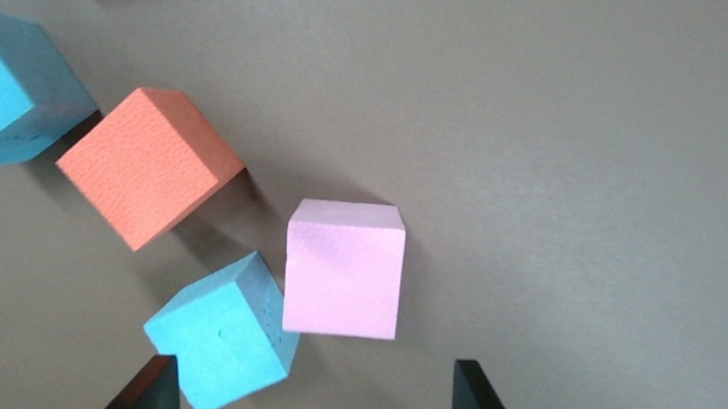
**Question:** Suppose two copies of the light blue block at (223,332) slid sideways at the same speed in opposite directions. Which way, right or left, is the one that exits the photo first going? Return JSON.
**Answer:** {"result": "left"}

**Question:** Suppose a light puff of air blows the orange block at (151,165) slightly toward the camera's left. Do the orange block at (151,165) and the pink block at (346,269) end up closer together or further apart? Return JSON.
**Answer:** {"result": "further apart"}

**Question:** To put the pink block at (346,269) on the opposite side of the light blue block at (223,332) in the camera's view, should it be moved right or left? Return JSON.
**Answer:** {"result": "left"}

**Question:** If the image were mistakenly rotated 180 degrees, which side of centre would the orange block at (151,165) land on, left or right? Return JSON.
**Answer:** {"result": "right"}

